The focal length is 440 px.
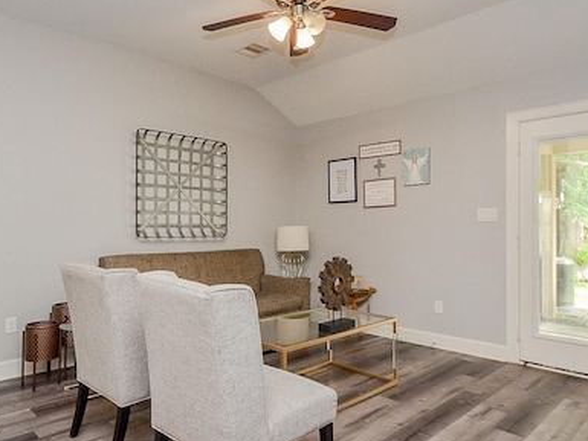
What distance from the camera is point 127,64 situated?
3994 millimetres

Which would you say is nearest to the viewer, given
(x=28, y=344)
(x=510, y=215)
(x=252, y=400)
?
(x=252, y=400)

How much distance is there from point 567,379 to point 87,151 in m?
4.30

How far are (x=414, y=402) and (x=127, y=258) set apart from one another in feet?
8.47

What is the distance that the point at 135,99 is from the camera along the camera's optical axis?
407 centimetres

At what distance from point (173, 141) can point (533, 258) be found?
344cm

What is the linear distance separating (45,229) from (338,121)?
3231mm

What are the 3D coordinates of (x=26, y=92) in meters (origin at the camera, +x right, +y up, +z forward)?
(-2.12, 1.02, 3.41)

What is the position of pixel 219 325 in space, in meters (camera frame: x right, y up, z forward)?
(-0.25, -0.35, 1.49)

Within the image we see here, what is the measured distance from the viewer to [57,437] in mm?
2462

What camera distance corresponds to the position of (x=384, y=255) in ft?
15.4

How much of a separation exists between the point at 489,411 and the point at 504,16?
2.78m

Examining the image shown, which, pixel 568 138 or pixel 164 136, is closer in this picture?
pixel 568 138

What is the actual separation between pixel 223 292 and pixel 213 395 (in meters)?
0.37

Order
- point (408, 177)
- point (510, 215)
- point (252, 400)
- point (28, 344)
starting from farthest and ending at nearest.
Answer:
point (408, 177)
point (510, 215)
point (28, 344)
point (252, 400)

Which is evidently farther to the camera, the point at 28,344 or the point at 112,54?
the point at 112,54

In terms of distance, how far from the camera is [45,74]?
138 inches

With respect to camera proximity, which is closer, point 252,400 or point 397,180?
point 252,400

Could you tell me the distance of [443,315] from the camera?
424cm

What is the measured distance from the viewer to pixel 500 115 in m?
3.87

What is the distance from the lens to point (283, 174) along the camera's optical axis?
545 cm

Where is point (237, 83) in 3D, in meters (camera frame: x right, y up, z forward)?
(-0.65, 1.56, 4.94)

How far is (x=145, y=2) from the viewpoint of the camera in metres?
3.10
